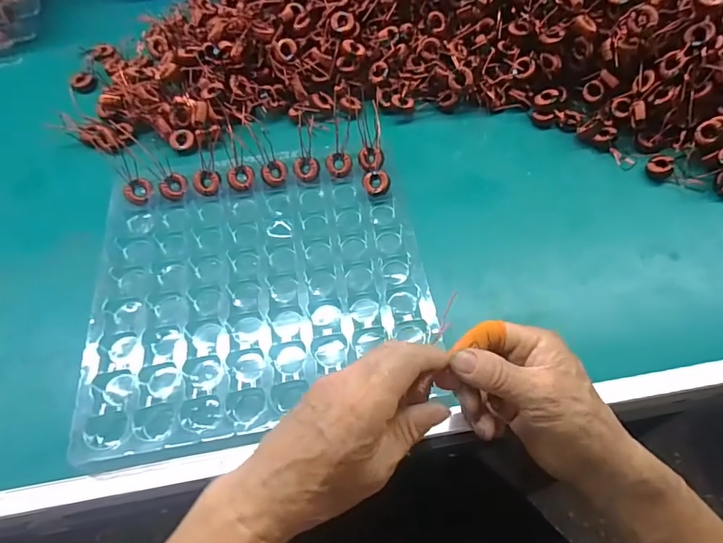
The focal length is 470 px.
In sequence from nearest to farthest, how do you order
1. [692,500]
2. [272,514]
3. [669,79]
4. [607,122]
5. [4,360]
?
[272,514]
[692,500]
[4,360]
[669,79]
[607,122]

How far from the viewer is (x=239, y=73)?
1.722 feet

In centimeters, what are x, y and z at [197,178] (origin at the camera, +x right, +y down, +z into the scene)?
(-16.7, -9.5, 48.7)

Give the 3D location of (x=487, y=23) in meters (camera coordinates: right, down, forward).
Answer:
(0.144, -0.282, 0.521)

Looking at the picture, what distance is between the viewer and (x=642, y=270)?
41.8cm

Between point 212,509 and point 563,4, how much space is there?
1.825 ft

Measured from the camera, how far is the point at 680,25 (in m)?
0.45

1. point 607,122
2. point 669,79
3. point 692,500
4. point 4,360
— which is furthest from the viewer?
point 607,122

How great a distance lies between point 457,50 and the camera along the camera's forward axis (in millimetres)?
538

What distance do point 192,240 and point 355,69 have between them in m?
0.27

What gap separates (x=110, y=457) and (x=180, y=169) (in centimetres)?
29.7

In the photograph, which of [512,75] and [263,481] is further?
[512,75]

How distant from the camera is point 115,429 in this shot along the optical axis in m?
0.37

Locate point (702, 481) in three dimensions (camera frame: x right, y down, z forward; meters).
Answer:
(0.714, 0.440, 0.932)

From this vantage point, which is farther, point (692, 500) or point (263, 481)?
point (692, 500)

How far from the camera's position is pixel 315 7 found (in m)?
0.53

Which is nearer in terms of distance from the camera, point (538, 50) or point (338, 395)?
point (338, 395)

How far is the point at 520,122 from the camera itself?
52.8 centimetres

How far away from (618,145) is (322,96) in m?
0.34

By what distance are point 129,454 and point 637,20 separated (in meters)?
0.59

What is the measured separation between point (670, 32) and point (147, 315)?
57.2 cm

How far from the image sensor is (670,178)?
46.3 cm

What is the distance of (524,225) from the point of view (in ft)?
1.49
